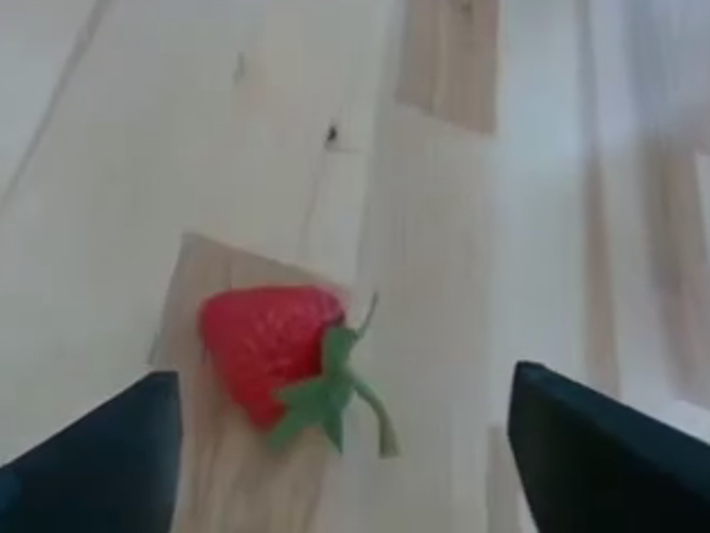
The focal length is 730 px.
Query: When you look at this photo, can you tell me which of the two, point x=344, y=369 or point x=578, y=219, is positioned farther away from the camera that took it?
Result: Between point x=344, y=369 and point x=578, y=219, the more distant from the lens is point x=578, y=219.
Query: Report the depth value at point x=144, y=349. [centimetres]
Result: From the lens, point x=144, y=349 is about 16.6 centimeters away.
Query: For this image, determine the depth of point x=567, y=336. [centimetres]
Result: The camera sees point x=567, y=336 at a depth of 22.4 centimeters.
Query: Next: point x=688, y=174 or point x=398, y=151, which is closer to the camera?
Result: Of point x=688, y=174 and point x=398, y=151, the one in front from the camera's view is point x=398, y=151.
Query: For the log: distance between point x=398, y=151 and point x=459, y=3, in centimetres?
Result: distance from point x=398, y=151 to point x=459, y=3 is roughly 8.6 centimeters
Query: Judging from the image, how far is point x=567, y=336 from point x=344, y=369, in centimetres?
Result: distance from point x=567, y=336 to point x=344, y=369 is roughly 9.0 centimeters
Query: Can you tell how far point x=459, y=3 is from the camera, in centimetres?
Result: Seen from the camera, point x=459, y=3 lies at a depth of 28.2 centimeters.
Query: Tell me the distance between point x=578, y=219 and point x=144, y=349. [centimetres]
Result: The segment joining point x=578, y=219 and point x=144, y=349 has a length of 15.3 centimeters.
